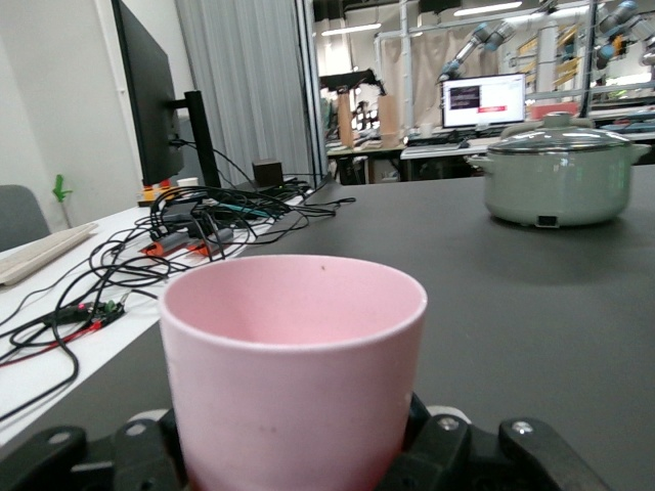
**Question:** Please identify which of the cup at (294,375) and the spot at pixel (46,73) is nearest the camera.
**Answer:** the cup at (294,375)

**Question:** I'd like the distance from the camera to the spot at pixel (103,448).
**Answer:** around 4.1 inches

**Question:** The spot at pixel (470,122) or the spot at pixel (71,139), farther from camera?
**Answer:** the spot at pixel (470,122)

**Question:** From the camera, how far is the spot at pixel (36,352)?
**Answer:** around 18.5 inches

